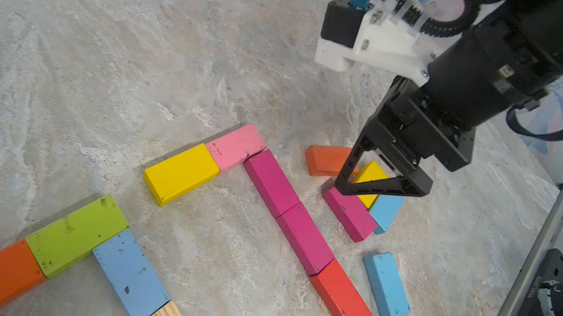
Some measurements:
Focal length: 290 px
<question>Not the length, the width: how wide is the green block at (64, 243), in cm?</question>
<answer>3.0 cm.</answer>
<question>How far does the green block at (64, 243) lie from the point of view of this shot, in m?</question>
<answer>0.198 m.</answer>
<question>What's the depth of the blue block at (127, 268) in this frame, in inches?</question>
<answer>8.1 in.</answer>
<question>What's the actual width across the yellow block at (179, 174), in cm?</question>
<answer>3.1 cm.</answer>
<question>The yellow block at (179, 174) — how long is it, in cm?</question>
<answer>5.8 cm.</answer>
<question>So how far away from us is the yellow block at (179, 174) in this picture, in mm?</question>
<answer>246 mm.</answer>
